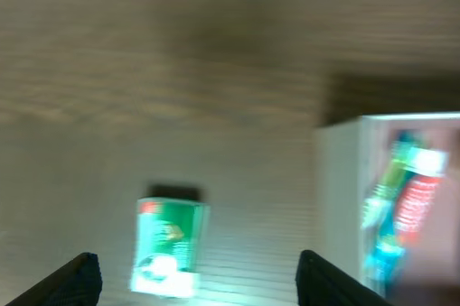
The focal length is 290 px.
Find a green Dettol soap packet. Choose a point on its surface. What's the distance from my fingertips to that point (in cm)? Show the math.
Where the fingertips would meet: at (187, 266), depth ~ 9.5 cm
Green Dettol soap packet: at (169, 217), depth ~ 26.3 cm
Ahead = object depth - fingertip depth = 26.3 - 9.5 = 16.8 cm
Right of the fingertips ~ -1.8 cm
Down from the fingertips ~ 1.5 cm
Distance = sqrt(ahead**2 + right**2 + down**2) = sqrt(16.8**2 + (-1.8)**2 + 1.5**2) = 17.0 cm
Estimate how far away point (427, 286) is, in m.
0.28
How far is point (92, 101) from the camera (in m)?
0.29
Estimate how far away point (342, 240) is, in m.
0.24
